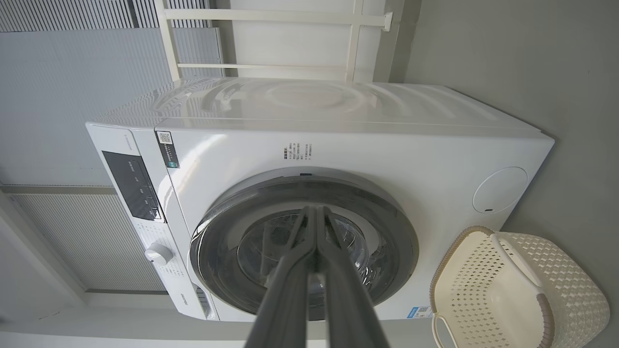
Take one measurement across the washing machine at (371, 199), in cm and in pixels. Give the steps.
Physical size ~ 75.6 cm
Edge pixels: (121, 199), (518, 199)
Apparent size = 518 - 121 = 397 px
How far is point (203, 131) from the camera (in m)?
0.353
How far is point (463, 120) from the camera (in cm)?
42.5
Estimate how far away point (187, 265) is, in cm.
51.5
